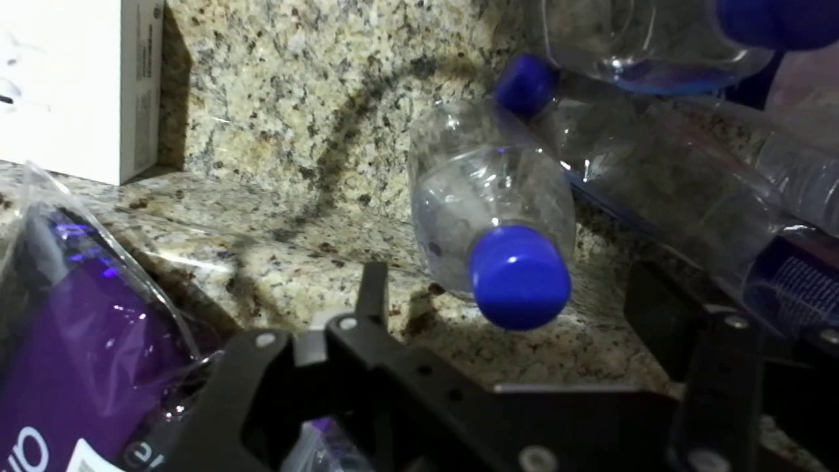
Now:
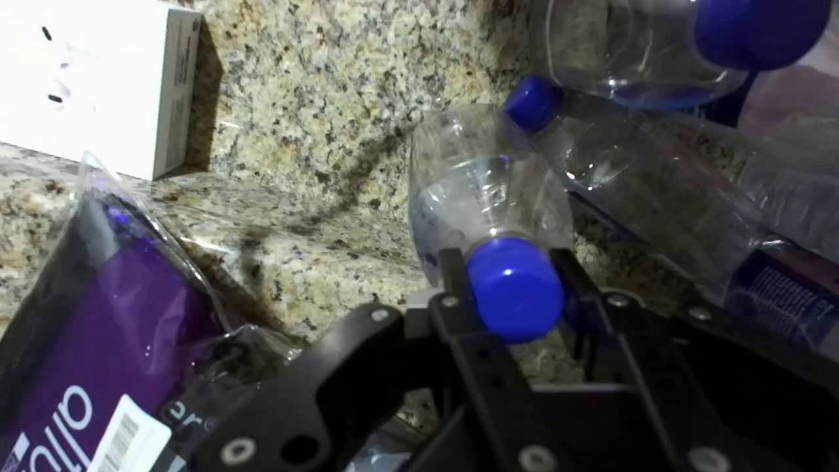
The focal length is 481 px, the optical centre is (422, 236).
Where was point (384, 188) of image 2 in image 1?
[374, 182]
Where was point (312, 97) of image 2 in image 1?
[290, 87]
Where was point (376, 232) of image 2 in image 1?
[366, 231]
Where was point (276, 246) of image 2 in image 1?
[252, 257]
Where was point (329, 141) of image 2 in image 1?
[312, 134]
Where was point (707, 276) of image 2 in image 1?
[723, 266]
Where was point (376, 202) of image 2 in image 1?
[366, 197]
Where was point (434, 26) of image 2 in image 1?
[420, 4]
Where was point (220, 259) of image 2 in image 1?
[190, 274]
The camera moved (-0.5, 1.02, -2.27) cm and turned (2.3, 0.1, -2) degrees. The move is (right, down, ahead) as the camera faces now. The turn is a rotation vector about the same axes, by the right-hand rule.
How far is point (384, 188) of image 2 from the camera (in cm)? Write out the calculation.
In image 1: (374, 182)
Lens distortion: small
With the camera's turn undone = (374, 182) rotated by (-2.3, -0.1, 2) degrees = (375, 200)
Parallax in y = 200 - 188 = 12 px
Pixels from centre = 200 - 236 = -36 px
Depth = (focal length * move down - pixels from centre * move ahead) / parallax = (481 * 1.02 - (-36) * (-2.27)) / 12 = (490.62 - 81.72) / 12 = 408.9 / 12 = 34.1 cm
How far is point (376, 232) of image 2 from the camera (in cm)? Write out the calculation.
In image 1: (366, 231)
Lens distortion: small
With the camera's turn undone = (366, 231) rotated by (-2.3, -0.1, 2) degrees = (365, 248)
Parallax in y = 248 - 232 = 16 px
Pixels from centre = 248 - 236 = 12 px
Depth = (focal length * move down - pixels from centre * move ahead) / parallax = (481 * 1.02 - 12 * (-2.27)) / 16 = (490.62 - (-27.24)) / 16 = 517.86 / 16 = 32.4 cm
